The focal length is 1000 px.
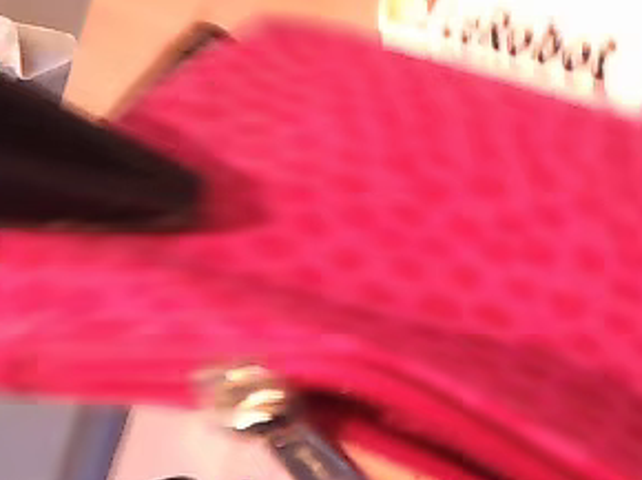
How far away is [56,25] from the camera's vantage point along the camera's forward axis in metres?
2.071

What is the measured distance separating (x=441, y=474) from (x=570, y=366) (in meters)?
0.022

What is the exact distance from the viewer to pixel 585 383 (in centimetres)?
12.0

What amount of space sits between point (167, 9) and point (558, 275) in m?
0.683

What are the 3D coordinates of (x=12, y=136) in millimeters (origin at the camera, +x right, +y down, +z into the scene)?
(-44, -15, 146)

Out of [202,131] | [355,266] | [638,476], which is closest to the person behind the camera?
[638,476]

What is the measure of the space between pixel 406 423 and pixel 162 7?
715mm

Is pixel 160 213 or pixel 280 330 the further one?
pixel 160 213

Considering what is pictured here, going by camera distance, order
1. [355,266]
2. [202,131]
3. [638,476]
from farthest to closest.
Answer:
[202,131] > [355,266] > [638,476]

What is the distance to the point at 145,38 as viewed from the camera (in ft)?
2.643

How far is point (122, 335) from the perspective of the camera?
0.121 m

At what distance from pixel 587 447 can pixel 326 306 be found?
37 millimetres

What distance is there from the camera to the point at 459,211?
14.3 centimetres

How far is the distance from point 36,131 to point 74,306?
35mm

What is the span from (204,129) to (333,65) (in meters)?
0.028

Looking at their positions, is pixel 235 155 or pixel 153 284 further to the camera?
pixel 235 155

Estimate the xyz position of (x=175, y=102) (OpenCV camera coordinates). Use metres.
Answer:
(-0.024, -0.022, 0.166)

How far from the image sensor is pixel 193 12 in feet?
2.406

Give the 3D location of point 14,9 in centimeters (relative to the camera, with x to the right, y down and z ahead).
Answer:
(-60.7, -45.4, 203.5)

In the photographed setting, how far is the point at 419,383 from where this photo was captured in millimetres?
112

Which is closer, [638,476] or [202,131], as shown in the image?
[638,476]

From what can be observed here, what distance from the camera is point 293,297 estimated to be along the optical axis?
128 millimetres

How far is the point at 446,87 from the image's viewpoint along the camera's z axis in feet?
0.551
